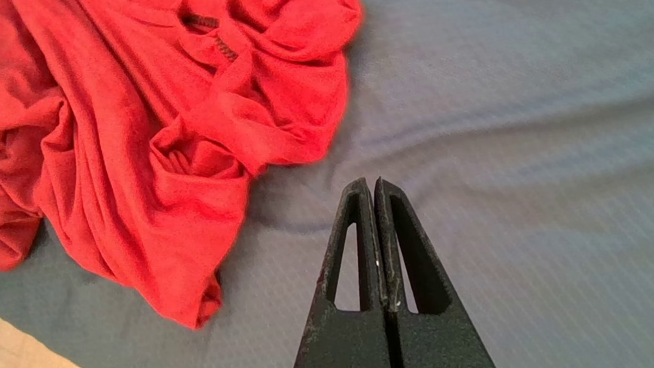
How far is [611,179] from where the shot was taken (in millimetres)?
234

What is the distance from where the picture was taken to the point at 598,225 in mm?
237

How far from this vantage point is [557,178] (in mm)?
241

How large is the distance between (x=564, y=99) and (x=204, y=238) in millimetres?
253

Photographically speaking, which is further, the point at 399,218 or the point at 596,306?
the point at 596,306

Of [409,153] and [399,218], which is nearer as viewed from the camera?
[399,218]

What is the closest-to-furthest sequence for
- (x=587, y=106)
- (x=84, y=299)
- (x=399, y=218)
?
(x=399, y=218)
(x=587, y=106)
(x=84, y=299)

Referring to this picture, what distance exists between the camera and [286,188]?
10.96 inches

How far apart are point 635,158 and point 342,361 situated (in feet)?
0.832

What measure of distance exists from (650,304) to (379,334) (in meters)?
0.253

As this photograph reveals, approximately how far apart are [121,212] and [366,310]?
0.788ft

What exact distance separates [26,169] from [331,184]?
0.229 m

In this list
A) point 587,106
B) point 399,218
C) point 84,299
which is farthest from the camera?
point 84,299

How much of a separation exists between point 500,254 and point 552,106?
10.1cm

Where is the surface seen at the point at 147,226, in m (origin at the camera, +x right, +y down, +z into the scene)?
(-0.118, 0.028, 0.257)

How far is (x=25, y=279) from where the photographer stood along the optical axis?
1.124 ft

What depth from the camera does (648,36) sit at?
0.801ft

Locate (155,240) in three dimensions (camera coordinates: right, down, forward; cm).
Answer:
(-11.6, 3.8, 26.4)

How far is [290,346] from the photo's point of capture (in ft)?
0.916

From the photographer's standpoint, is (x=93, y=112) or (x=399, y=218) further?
(x=93, y=112)

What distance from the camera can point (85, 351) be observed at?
1.092 feet

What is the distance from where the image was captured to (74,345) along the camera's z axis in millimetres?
335

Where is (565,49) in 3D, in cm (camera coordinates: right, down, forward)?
(15.9, -8.9, 25.0)
